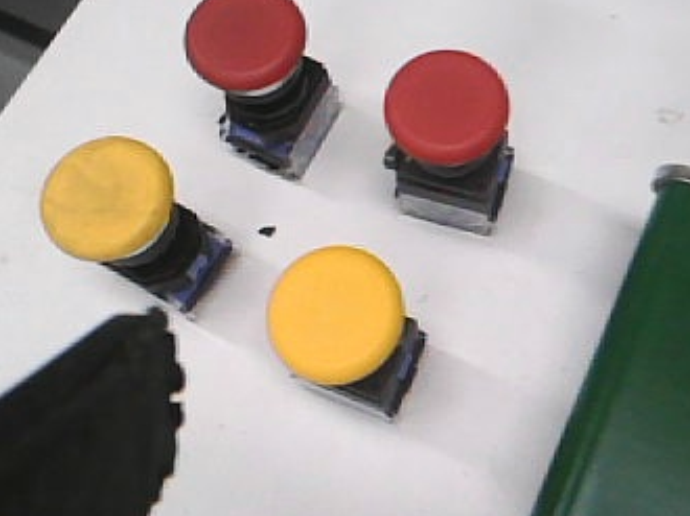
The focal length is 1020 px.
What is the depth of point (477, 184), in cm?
34.4
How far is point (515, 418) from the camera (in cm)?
34.1
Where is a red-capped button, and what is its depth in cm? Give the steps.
Location: (448, 105)
Edges: (385, 108), (509, 108)
Apparent span = 509 - 385 = 124 px
True span: about 3.8 cm
Distance from the camera = focal length * true span / apparent span = 1020 * 3.8 / 124 = 31.3 cm
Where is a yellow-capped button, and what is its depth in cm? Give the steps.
Location: (335, 303)
Edges: (286, 364), (384, 266)
Apparent span = sqrt((384 - 286)^2 + (364 - 266)^2) = 139 px
True span: about 3.8 cm
Distance from the camera = focal length * true span / apparent span = 1020 * 3.8 / 139 = 27.9 cm
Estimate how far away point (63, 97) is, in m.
0.403
